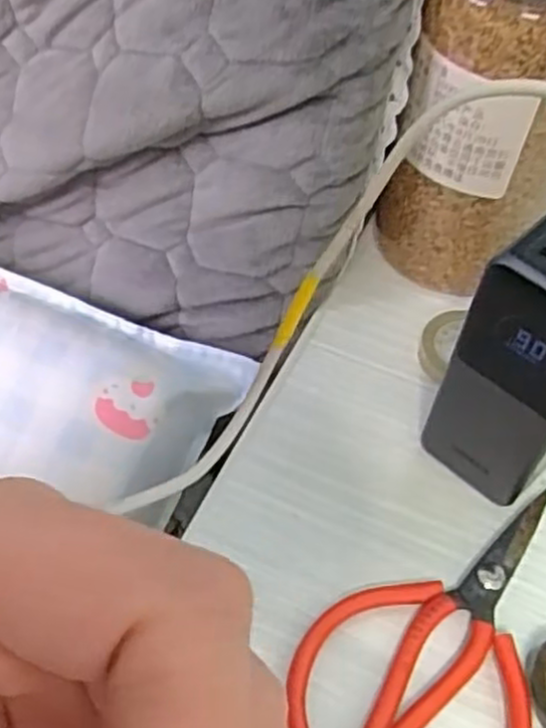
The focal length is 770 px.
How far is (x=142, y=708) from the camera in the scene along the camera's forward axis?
0.086 m

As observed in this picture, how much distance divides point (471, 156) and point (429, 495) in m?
0.165

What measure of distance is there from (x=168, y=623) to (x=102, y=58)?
1.188ft

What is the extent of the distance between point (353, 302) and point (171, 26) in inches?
6.85

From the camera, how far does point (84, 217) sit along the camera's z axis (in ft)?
1.532

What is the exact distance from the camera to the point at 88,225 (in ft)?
1.538

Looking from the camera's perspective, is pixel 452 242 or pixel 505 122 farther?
pixel 452 242

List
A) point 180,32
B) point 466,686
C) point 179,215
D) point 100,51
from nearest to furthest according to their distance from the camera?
point 466,686 → point 180,32 → point 100,51 → point 179,215

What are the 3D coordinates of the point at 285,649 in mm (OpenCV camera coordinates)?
(5, 122, 319)

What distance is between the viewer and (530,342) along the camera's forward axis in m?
0.297

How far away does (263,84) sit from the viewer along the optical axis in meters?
0.359

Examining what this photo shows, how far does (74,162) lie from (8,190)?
0.188 feet

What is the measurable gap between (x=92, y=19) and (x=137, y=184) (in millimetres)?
83

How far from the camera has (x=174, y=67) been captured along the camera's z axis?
366 millimetres

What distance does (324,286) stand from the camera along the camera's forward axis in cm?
43.5

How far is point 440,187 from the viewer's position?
1.341ft

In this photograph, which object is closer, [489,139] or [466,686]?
[466,686]

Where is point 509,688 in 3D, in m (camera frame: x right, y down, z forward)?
(0.096, 0.133, 0.310)

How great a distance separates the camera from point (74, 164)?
415mm

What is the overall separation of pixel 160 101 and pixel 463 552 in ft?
0.832

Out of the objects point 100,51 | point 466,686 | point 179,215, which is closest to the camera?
point 466,686

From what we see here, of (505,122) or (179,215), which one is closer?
(505,122)

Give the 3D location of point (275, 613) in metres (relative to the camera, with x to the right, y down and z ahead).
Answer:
(0.001, 0.109, 0.328)
